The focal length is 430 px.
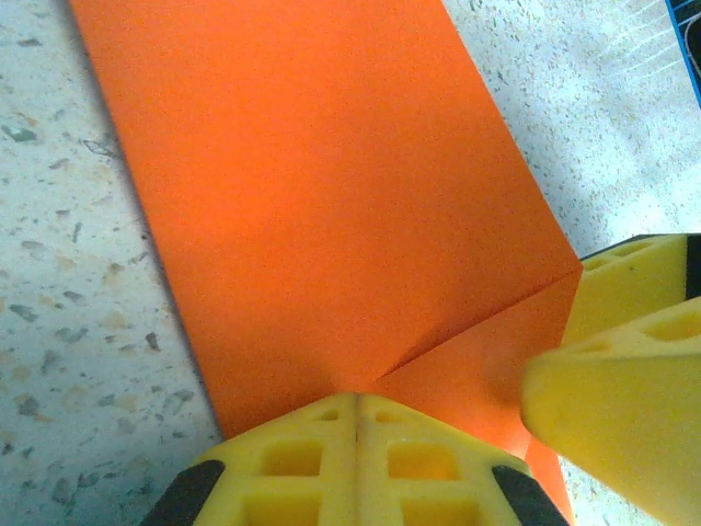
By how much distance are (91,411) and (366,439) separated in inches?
1.83

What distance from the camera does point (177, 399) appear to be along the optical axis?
8.0cm

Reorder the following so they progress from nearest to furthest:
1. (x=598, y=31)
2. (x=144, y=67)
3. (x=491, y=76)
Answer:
(x=144, y=67), (x=491, y=76), (x=598, y=31)

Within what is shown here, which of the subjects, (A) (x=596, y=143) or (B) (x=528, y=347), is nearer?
(B) (x=528, y=347)

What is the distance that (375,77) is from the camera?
0.128m

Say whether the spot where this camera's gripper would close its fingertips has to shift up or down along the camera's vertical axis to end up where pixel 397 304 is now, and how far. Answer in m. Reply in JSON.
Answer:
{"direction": "up", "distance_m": 0.023}

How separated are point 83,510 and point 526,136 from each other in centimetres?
19.3

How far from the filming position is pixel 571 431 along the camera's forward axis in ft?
0.253

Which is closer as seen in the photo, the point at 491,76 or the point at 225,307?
the point at 225,307

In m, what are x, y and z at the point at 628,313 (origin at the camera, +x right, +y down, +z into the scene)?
(0.080, 0.015, 0.122)

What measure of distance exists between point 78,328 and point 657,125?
39.2 centimetres

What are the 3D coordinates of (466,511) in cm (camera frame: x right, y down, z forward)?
(1.6, 3.4, 5.8)

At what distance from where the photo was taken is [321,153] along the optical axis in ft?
0.364

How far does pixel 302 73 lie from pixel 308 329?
0.067 meters

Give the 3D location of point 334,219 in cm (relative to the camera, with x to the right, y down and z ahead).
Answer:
(-0.4, -1.1, 10.8)

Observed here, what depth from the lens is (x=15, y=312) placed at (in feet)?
0.221

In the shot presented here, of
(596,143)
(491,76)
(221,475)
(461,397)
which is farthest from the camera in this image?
(596,143)

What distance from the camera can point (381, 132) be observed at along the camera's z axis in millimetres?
125

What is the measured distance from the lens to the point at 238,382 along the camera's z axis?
0.282ft

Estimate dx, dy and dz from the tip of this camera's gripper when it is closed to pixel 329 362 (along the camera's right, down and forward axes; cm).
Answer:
(-0.6, -1.1, 0.5)

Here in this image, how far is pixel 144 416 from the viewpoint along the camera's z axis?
76mm

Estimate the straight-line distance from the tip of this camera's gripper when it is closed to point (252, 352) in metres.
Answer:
0.027

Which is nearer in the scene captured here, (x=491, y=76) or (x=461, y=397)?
(x=461, y=397)

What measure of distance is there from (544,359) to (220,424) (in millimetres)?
64

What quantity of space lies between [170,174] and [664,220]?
31.7 cm

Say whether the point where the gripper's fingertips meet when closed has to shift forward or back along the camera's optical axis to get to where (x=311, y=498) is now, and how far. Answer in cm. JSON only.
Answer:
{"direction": "back", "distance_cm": 3.5}

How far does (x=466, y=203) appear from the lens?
0.437ft
